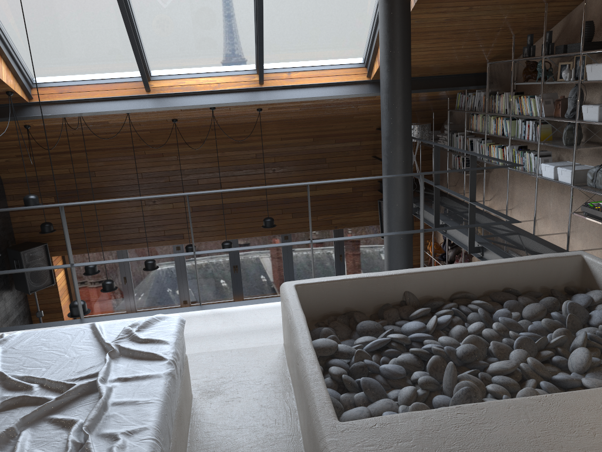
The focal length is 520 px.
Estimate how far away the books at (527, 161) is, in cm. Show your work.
Opposite edges: (514, 161), (537, 161)
Real span ≈ 25.4 cm
Apparent span = 537 - 514 = 23 px
Distance = focal length * real span / apparent span = 520 * 25.4 / 23 = 574.3 cm
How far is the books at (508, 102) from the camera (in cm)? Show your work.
Opposite edges: (507, 92), (508, 114)
Real span ≈ 24.4 cm
Apparent span = sqrt((508 - 507)^2 + (114 - 92)^2) = 22 px
Distance = focal length * real span / apparent span = 520 * 24.4 / 22 = 576.7 cm
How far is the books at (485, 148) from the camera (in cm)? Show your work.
Opposite edges: (487, 139), (483, 154)
Real span ≈ 20.1 cm
Apparent span = sqrt((487 - 483)^2 + (154 - 139)^2) = 16 px
Distance = focal length * real span / apparent span = 520 * 20.1 / 16 = 653.2 cm
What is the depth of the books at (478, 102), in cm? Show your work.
Opposite edges: (479, 91), (477, 111)
Real span ≈ 24.5 cm
Apparent span = sqrt((479 - 477)^2 + (111 - 91)^2) = 20 px
Distance = focal length * real span / apparent span = 520 * 24.5 / 20 = 637.0 cm
